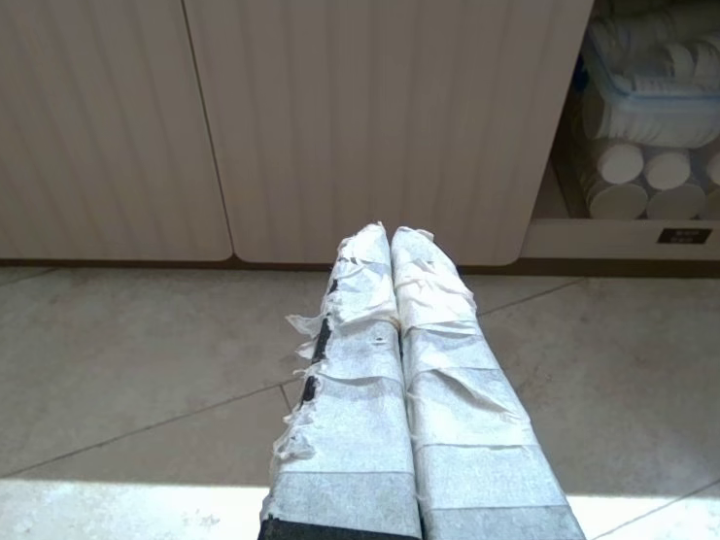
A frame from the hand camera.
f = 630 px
Operator: Quick check: how far is the spot at (132, 171) from the box at (696, 96)? I need it in centimeters.
Robot: 72 cm
Operator: How far into the scene is the box at (696, 96), counting from the camera? I need it in centimeters.
Robot: 80 cm
Operator: Work out how far the spot at (127, 328) is from the camera's viewpoint. I need it in centimeters.
Robot: 93 cm
Operator: Distance of the spot at (249, 445) from camera < 200 cm? Write 1 for yes and 0 for no.
Robot: 1
Operator: how much deeper in the frame is the spot at (448, 203) than the spot at (234, 3)
I need it in centimeters.
Robot: 21 cm
Operator: Is the spot at (122, 360) further back in the scene than the spot at (316, 73)? Write 1 for yes and 0 for no.
Robot: 1
